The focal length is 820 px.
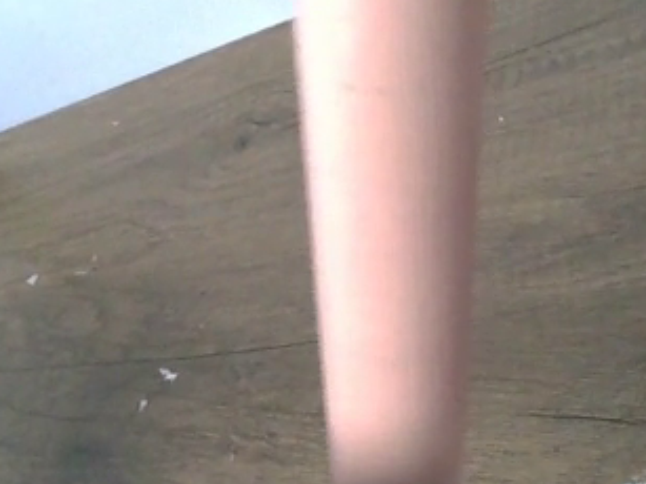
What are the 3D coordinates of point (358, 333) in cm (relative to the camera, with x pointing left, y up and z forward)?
(-0.3, -0.8, 6.7)

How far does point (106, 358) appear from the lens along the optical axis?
443mm

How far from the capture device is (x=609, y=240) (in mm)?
293

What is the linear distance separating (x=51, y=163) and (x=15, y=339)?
16.3 centimetres

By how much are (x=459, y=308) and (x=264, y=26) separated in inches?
19.18

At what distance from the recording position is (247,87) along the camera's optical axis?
50.5cm

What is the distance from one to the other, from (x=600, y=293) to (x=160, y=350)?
0.226 meters

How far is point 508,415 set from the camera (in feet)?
0.912

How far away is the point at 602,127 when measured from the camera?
324 mm

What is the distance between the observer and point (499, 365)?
0.292m

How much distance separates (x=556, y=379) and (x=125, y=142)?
37.7cm

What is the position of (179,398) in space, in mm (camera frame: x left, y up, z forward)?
(68, -75, 388)

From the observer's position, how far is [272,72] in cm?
49.7

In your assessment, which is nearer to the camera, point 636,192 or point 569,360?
point 569,360

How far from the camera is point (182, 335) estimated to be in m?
0.413

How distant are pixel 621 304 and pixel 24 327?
37.8 centimetres

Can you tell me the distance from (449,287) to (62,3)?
21.86 inches

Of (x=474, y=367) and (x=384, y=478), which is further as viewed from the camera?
(x=474, y=367)

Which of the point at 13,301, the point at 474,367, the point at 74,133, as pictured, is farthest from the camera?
the point at 74,133

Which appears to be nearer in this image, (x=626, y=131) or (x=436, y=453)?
(x=436, y=453)

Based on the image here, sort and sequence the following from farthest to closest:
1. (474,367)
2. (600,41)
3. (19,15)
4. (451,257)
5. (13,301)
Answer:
(19,15) → (13,301) → (600,41) → (474,367) → (451,257)

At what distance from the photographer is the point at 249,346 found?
0.378m

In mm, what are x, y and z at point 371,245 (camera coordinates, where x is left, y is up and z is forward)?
(-4, 0, 62)
